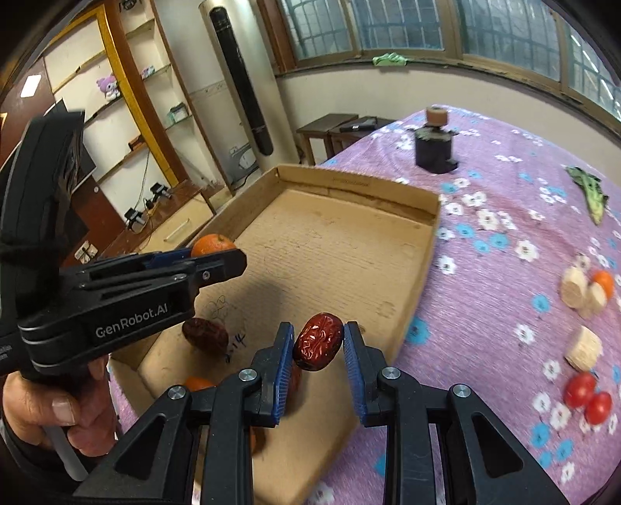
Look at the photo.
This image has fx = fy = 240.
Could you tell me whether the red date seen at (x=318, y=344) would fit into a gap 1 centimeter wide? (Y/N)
N

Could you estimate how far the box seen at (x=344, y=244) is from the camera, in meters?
0.227 meters

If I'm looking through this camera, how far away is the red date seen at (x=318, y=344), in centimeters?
11.1 centimeters

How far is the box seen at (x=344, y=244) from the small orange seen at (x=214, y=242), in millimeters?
121 millimeters

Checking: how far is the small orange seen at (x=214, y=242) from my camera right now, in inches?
6.1 inches

